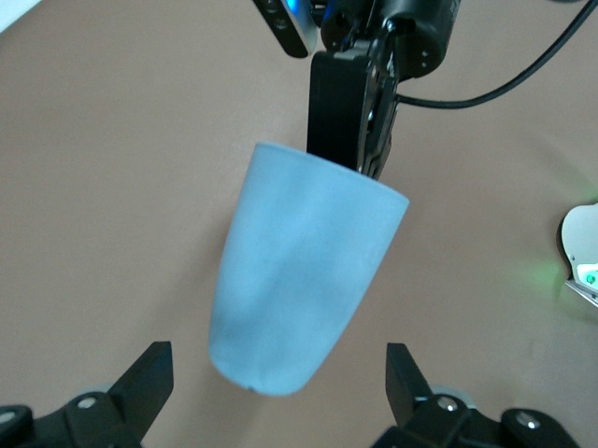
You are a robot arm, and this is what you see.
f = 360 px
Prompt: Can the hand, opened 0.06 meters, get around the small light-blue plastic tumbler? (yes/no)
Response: No

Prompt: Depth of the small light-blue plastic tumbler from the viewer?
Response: About 0.174 meters

